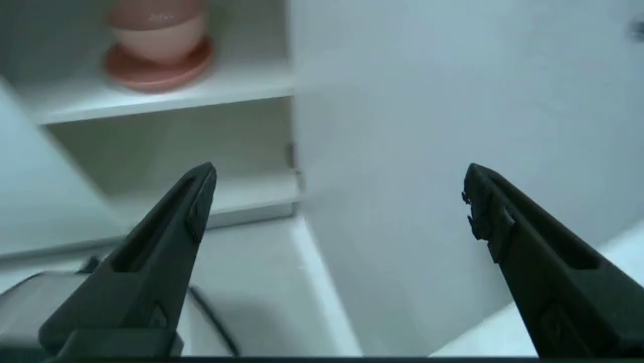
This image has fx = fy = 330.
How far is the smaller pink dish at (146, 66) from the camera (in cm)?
48.4
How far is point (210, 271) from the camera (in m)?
0.751
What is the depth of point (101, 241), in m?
0.773
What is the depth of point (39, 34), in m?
0.562
